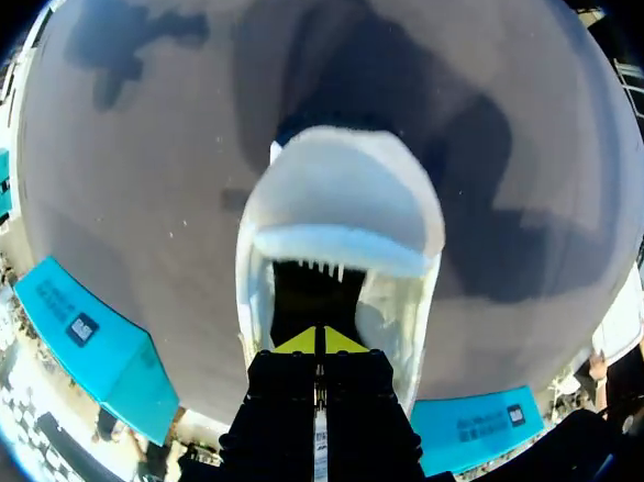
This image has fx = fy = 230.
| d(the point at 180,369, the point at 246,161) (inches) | 14 |
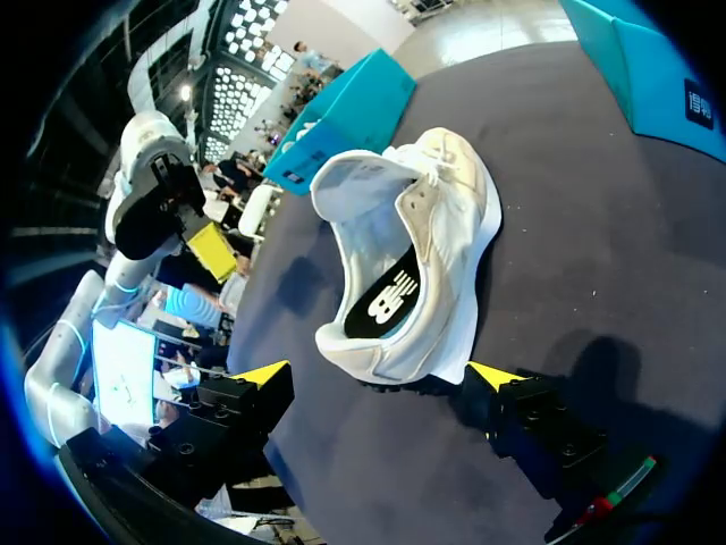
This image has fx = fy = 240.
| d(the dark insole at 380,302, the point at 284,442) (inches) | 15 |
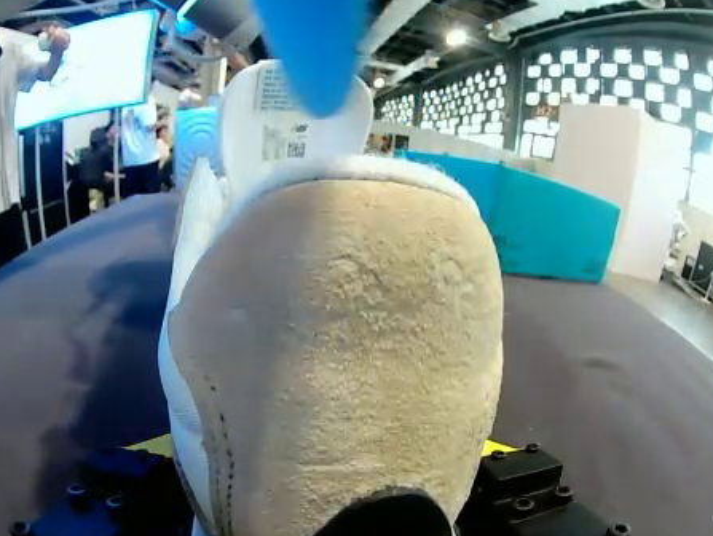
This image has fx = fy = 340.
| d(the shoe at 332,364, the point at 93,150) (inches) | 149 |
